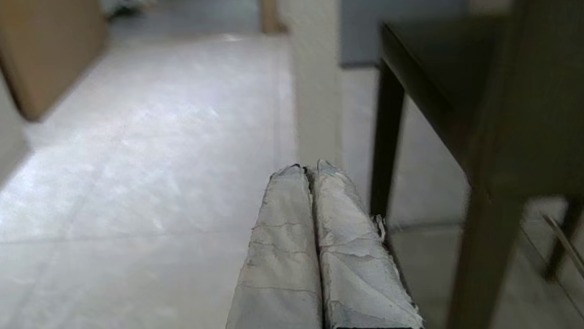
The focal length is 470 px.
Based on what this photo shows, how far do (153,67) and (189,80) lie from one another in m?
0.348

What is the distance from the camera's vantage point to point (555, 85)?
0.349 metres

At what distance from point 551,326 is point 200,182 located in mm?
987

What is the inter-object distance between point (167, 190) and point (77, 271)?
37.9 centimetres

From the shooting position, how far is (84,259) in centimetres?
115.4

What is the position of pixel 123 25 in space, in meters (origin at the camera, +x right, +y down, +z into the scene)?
(-1.216, -0.990, 3.346)

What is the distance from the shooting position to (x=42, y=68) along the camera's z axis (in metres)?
1.988

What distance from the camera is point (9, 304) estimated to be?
103.4cm

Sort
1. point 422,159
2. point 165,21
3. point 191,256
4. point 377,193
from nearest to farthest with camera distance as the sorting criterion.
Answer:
point 377,193, point 191,256, point 422,159, point 165,21

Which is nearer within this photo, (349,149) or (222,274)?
(222,274)

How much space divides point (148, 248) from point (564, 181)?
3.322 ft

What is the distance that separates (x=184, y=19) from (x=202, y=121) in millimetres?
1730

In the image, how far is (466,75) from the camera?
538 mm

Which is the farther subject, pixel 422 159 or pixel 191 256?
pixel 422 159

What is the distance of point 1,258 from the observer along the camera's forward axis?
118.5 centimetres

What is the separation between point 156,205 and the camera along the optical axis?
4.430 feet

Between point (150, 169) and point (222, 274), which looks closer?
point (222, 274)

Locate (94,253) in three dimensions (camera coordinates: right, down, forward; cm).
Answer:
(-52.0, 23.4, 117.4)

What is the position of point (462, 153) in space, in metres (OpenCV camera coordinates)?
(0.159, -0.010, 0.448)

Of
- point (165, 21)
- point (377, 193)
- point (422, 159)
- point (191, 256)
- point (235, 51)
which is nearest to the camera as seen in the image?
point (377, 193)

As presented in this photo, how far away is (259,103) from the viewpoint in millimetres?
1919

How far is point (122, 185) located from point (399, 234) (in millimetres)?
866

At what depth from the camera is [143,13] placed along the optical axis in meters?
3.602
